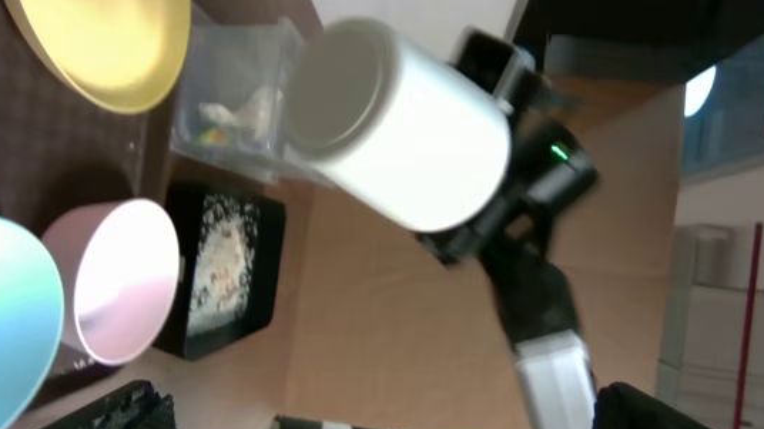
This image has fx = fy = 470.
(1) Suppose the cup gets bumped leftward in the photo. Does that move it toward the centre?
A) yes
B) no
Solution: B) no
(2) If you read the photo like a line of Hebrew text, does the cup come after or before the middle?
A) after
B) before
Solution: A) after
